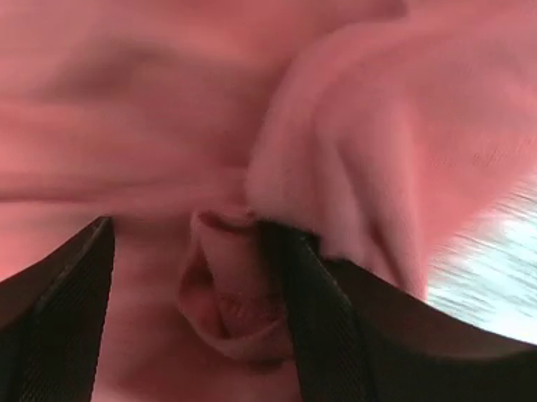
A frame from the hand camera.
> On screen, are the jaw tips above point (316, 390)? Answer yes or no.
Yes
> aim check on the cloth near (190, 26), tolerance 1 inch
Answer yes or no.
No
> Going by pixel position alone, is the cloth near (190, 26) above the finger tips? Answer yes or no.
Yes
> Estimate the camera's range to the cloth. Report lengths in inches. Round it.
5 inches
